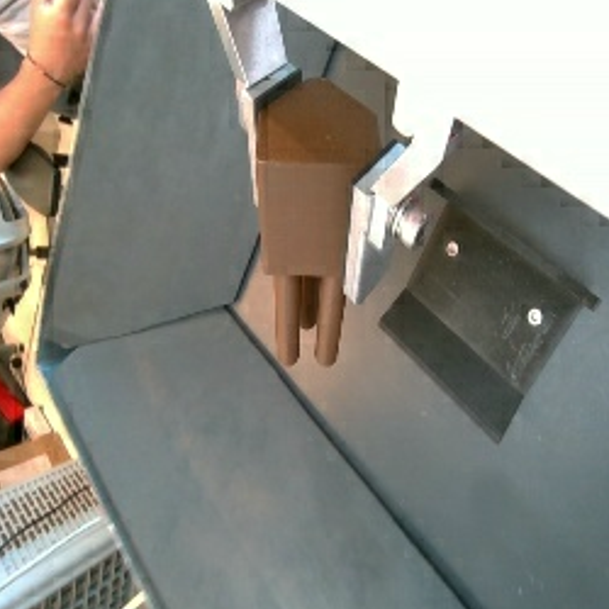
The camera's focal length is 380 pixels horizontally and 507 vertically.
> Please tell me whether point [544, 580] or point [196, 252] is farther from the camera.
point [196, 252]
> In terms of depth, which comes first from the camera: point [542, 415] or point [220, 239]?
point [542, 415]
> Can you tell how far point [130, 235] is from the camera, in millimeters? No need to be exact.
433
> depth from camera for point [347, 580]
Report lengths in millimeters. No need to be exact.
354
